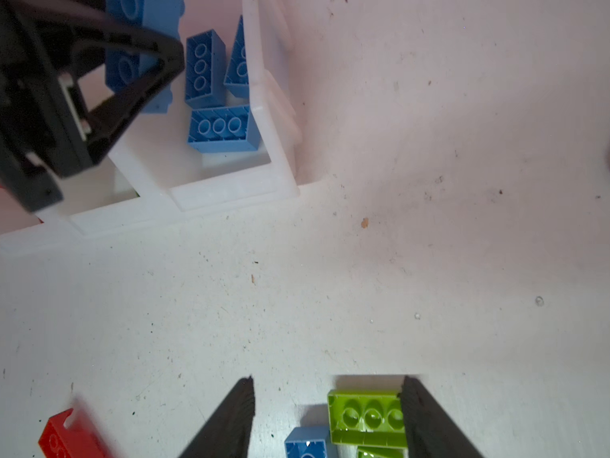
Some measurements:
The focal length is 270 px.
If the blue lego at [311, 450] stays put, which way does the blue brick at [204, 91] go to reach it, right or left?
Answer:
Right.
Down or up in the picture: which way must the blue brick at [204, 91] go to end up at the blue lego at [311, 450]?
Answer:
Down.
